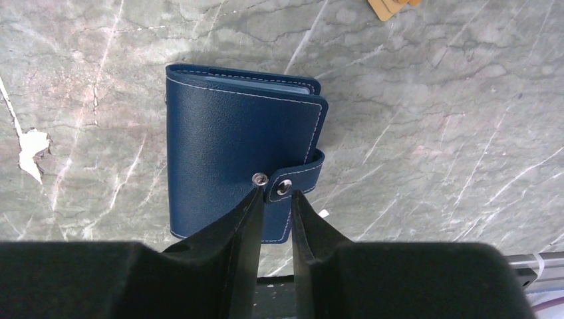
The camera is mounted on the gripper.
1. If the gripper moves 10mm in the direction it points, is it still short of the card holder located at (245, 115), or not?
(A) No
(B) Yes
B
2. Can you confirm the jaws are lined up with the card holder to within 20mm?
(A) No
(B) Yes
A
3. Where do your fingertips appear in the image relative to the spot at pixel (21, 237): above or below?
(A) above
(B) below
A
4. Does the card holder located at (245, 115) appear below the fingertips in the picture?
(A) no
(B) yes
A
